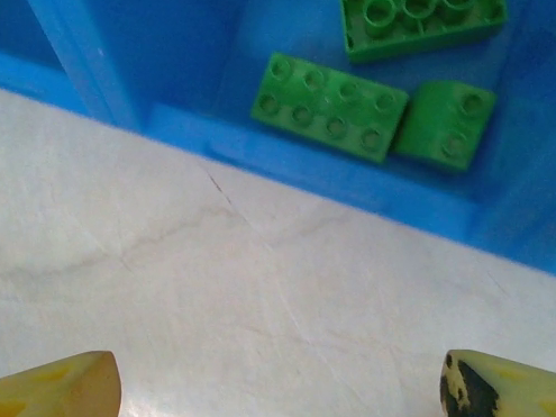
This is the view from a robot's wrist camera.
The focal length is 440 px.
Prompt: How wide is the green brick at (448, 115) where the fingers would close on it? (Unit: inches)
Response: 1.3 in, roughly.

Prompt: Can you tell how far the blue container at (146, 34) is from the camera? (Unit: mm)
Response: Approximately 152 mm.

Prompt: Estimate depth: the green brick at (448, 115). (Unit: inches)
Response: 6.8 in from the camera.

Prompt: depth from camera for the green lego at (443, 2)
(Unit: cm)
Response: The depth is 17.9 cm.

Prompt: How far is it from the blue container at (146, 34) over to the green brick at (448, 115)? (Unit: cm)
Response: I'd say 11.8 cm.

